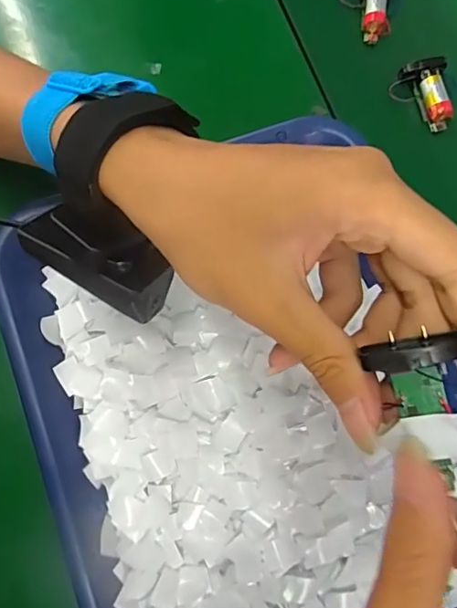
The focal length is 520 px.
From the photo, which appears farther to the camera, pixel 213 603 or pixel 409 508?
pixel 213 603

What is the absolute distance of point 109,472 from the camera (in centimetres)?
30.9

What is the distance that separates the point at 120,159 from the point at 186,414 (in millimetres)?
175

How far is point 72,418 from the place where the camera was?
31.0 cm

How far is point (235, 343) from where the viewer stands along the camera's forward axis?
0.325m

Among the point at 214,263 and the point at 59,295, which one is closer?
the point at 214,263

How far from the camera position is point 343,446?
12.30 inches

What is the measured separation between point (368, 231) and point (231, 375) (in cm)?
18.4

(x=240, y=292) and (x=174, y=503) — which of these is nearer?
(x=240, y=292)

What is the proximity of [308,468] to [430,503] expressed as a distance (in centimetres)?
16.5

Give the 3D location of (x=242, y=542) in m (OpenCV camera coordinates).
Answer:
(0.008, 0.136, 0.304)

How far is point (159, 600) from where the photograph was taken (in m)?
0.294

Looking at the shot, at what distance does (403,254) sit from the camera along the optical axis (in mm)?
160

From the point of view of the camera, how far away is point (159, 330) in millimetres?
327

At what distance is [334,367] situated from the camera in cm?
17.7

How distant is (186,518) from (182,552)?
0.73 inches

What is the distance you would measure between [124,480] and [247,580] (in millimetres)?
89

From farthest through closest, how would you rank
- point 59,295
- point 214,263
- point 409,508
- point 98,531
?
point 59,295 > point 98,531 > point 214,263 > point 409,508

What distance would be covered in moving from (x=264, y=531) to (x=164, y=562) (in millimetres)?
59

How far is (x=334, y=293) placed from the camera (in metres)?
0.208

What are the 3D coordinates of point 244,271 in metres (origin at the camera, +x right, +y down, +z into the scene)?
(0.005, -0.011, 0.172)

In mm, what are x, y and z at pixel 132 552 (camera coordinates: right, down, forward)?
(-54, 139, 297)

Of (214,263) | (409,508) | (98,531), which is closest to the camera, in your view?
(409,508)
